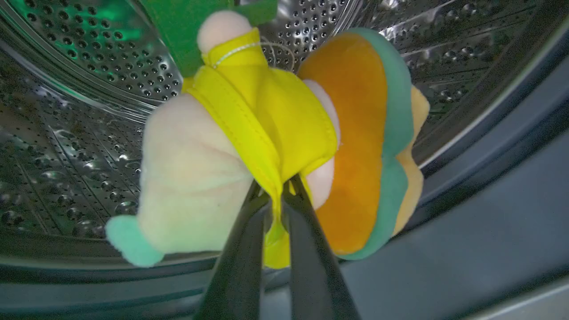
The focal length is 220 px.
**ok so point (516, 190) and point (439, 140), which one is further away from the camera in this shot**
Point (439, 140)

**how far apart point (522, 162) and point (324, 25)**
33.3 cm

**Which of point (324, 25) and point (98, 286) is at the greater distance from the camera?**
Point (324, 25)

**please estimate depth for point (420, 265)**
12.6 cm

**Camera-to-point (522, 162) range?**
10.3 cm

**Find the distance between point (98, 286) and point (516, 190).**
23.4 cm

